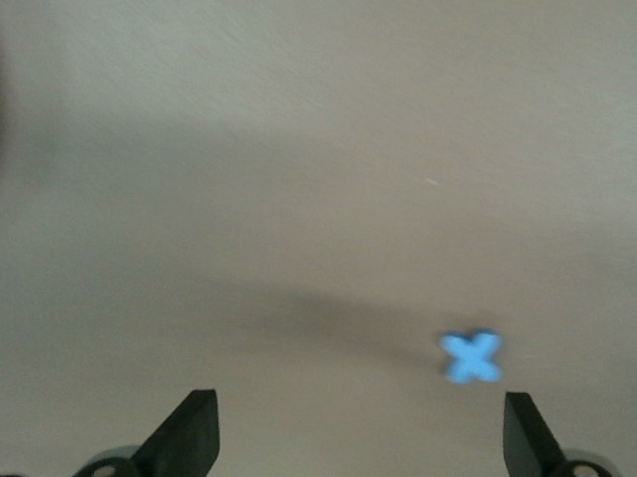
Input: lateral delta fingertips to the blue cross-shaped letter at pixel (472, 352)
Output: 4.8 cm right
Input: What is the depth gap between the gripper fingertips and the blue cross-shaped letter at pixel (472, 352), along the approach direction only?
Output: ~6.6 cm
